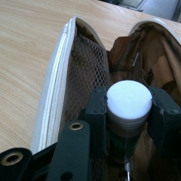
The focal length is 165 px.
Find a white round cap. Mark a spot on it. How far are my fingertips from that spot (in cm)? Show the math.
Where the fingertips would meet: at (126, 100), depth ≈ 11.2 cm
White round cap: at (129, 99), depth ≈ 9.2 cm
Ahead = object depth - fingertip depth = 9.2 - 11.2 = -2.0 cm
Right of the fingertips ≈ 0.0 cm
Down from the fingertips ≈ -0.2 cm
Distance = sqrt(ahead^2 + right^2 + down^2) = sqrt((-2.0)^2 + 0.0^2 + (-0.2)^2) = 2.0 cm
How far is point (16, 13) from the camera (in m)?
0.332
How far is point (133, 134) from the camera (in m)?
0.094
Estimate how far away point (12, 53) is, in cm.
26.5
